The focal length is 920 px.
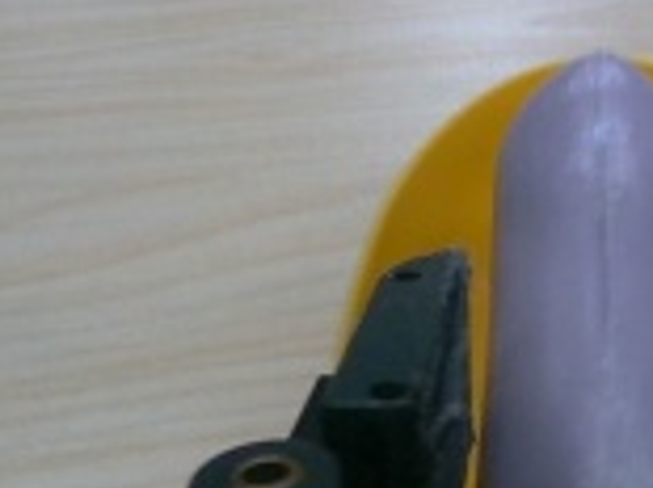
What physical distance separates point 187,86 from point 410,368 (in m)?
0.196

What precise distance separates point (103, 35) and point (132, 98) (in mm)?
33

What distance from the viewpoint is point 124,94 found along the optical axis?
0.264 meters

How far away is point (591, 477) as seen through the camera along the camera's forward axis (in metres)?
0.074

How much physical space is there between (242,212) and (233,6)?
8.6 centimetres

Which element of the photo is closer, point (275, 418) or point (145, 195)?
point (275, 418)

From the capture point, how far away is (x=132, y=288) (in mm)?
217

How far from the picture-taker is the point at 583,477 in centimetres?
7.4

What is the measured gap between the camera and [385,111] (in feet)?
0.797

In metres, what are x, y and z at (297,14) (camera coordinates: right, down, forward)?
(-0.007, -0.067, 0.277)

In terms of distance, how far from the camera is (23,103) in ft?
0.880

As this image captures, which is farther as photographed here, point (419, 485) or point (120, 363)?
point (120, 363)

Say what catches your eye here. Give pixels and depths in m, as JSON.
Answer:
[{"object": "yellow plate", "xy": [410, 204], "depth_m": 0.156}]

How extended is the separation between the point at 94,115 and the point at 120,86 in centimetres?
1.2

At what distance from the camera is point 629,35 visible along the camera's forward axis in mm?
249

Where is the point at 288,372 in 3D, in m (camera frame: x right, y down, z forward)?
(-0.007, 0.026, 0.193)

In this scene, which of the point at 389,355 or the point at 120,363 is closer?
the point at 389,355

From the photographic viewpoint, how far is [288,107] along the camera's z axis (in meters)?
0.250
